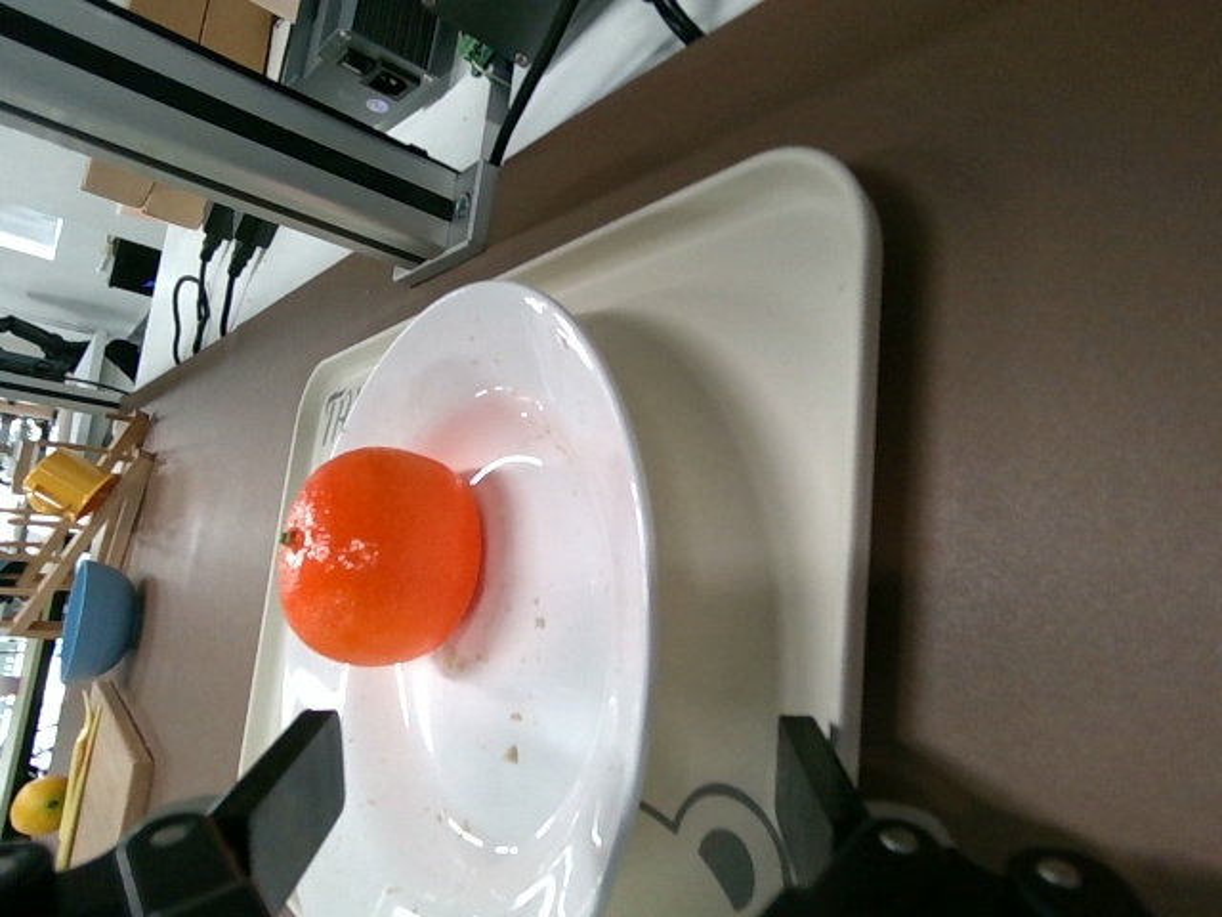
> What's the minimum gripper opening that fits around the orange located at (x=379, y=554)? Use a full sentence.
A gripper closing on the orange located at (x=379, y=554) needs an opening of about 0.064 m.
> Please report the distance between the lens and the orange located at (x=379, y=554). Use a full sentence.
Looking through the camera, the orange located at (x=379, y=554) is about 0.228 m away.
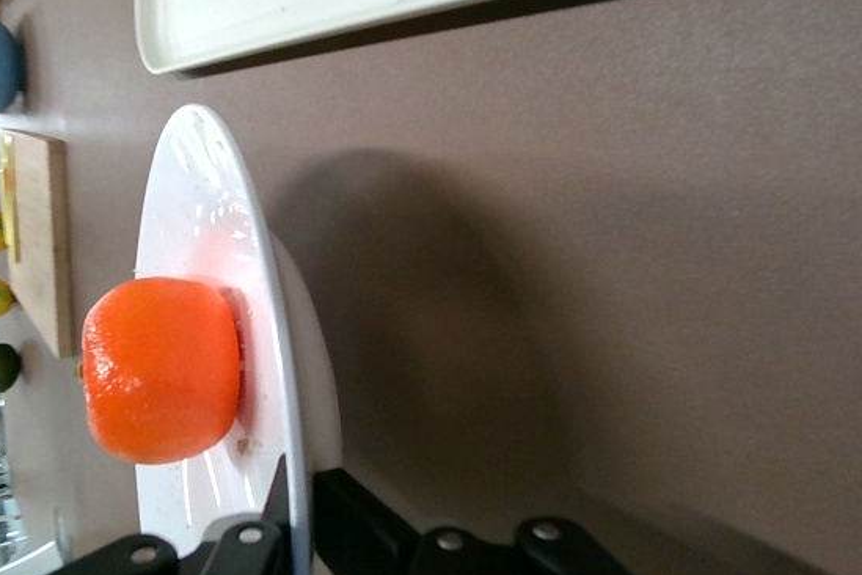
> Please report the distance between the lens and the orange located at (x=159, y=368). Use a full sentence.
Looking through the camera, the orange located at (x=159, y=368) is about 0.201 m away.
